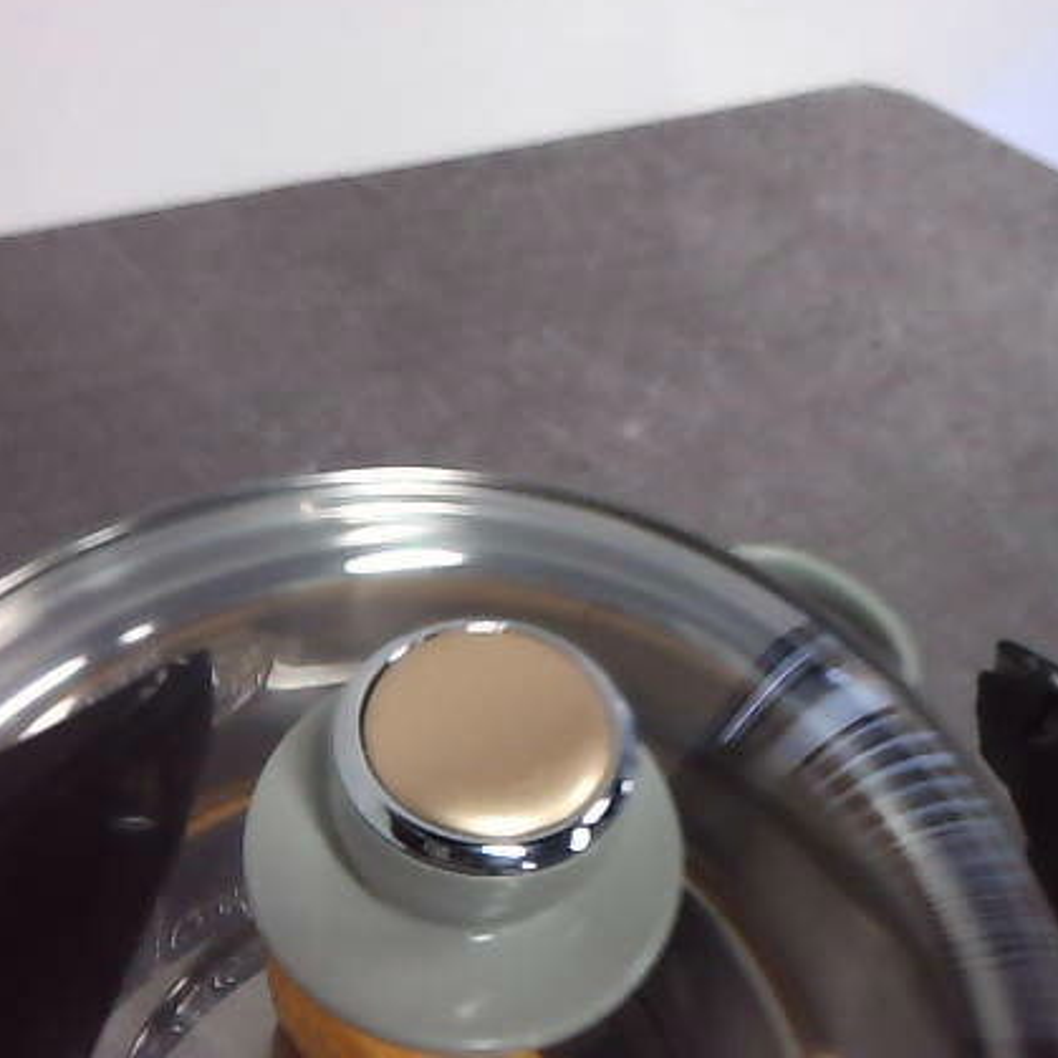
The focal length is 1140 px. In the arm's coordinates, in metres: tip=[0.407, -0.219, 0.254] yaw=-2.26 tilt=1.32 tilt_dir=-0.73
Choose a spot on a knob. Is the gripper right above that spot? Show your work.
Knob: at (465, 837)
Where the gripper would land: (533, 996)
Error right in the picture ≈ -0.013 m
Error up in the picture ≈ 0.010 m
Picture right, in the arm's axes = (cos(yaw), sin(yaw)) = (cos(-2.26), sin(-2.26)) = (-0.636, -0.772)
Picture up, in the arm's axes = (-sin(yaw), cos(yaw)) = (0.772, -0.636)
Move = error right * picture right + error up * picture up = -0.013 * (-0.636, -0.772) + 0.010 * (0.772, -0.636) = (0.016, 0.004) m
Target = tip + move = (0.407, -0.219) + (0.016, 0.004) = (0.423, -0.215) m
Length of the move = sqrt(0.016^2 + 0.004^2) = 0.016 m
Lined up (within 0.02 m)? 0.016 < 0.02, so yes
